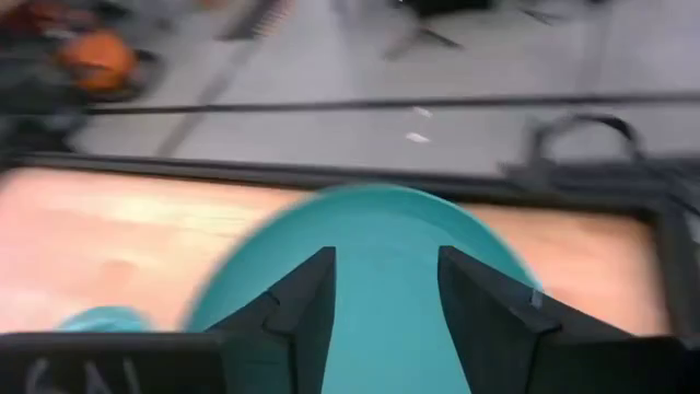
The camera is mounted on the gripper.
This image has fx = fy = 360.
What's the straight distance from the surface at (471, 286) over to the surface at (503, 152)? Roughly 1.56 meters.
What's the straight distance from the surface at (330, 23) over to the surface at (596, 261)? Roughly 2.77 meters.
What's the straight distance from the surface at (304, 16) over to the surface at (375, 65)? Roughly 1.06 meters.
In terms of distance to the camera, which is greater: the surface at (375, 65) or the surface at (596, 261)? The surface at (375, 65).
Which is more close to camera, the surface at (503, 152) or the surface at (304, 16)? The surface at (503, 152).
